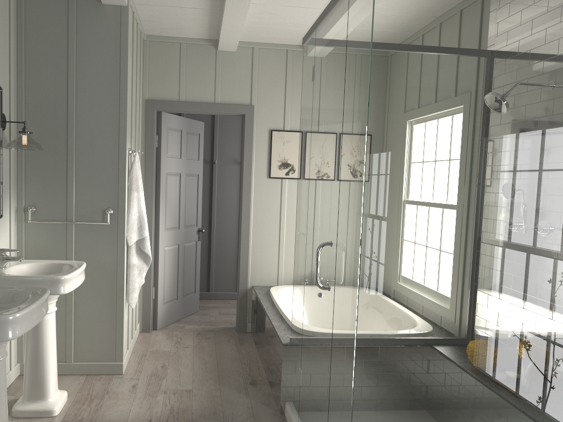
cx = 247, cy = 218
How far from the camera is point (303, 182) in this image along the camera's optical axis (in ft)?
9.37

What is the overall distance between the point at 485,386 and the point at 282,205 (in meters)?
2.95

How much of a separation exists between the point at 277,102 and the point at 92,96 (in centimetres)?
183

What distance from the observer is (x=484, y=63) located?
1828 mm

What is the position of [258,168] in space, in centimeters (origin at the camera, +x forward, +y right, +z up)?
(466, 10, 48)

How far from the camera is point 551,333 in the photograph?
195 centimetres

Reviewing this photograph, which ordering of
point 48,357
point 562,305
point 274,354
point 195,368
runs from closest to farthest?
point 562,305 → point 48,357 → point 274,354 → point 195,368

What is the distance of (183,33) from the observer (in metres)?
4.37

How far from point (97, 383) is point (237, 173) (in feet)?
10.4

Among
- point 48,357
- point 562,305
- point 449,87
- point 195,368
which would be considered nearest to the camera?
point 449,87

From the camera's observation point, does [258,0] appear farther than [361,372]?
Yes

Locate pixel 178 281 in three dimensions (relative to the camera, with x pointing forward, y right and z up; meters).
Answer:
(5.03, -0.71, -0.65)

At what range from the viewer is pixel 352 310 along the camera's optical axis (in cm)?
191

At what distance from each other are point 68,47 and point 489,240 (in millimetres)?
2969

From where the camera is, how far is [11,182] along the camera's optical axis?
131 inches

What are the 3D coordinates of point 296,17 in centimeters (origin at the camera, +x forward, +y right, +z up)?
(385, 39, 159)

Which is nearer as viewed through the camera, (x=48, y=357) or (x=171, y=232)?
(x=48, y=357)

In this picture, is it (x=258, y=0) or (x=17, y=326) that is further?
(x=258, y=0)

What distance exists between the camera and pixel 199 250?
539 centimetres

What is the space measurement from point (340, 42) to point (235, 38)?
217cm

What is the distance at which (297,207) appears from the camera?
3007 mm

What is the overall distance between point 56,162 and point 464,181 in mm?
2745

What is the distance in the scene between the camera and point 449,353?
1908mm
